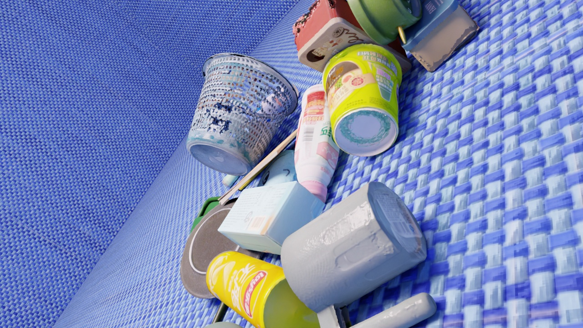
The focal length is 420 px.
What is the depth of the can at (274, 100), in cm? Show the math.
Opposite edges: (260, 103), (297, 103)
Real size across the line of sight: about 9.7 cm
Size in the image = 297 - 260 = 37 px
Distance from the camera = focal length * real size / size in the image = 420 * 9.7 / 37 = 110.1 cm
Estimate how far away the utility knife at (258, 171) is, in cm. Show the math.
Opposite edges: (239, 191), (278, 151)
Real size across the line of sight: about 12.0 cm
Size in the image = sqrt((278 - 239)^2 + (191 - 151)^2) = 56 px
Distance from the camera = focal length * real size / size in the image = 420 * 12.0 / 56 = 90.0 cm
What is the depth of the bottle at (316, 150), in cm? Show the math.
Opposite edges: (322, 84), (307, 190)
Real size across the line of sight: about 15.8 cm
Size in the image = sqrt((322 - 307)^2 + (190 - 84)^2) = 107 px
Distance from the camera = focal length * real size / size in the image = 420 * 15.8 / 107 = 62.0 cm
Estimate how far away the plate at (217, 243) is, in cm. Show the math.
Opposite edges: (236, 198), (196, 297)
Real size across the line of sight: about 16.9 cm
Size in the image = sqrt((236 - 196)^2 + (297 - 198)^2) = 107 px
Distance from the camera = focal length * real size / size in the image = 420 * 16.9 / 107 = 66.3 cm
